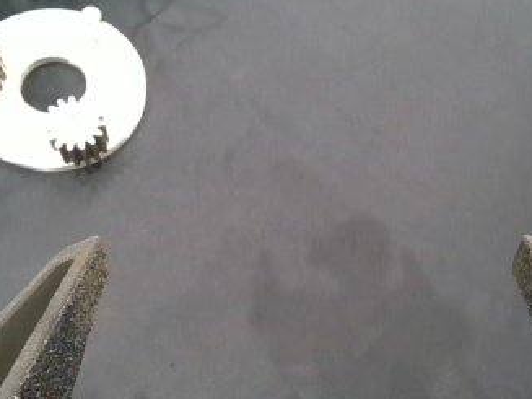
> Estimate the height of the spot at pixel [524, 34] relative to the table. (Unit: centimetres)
Its height is 0.0 centimeters.
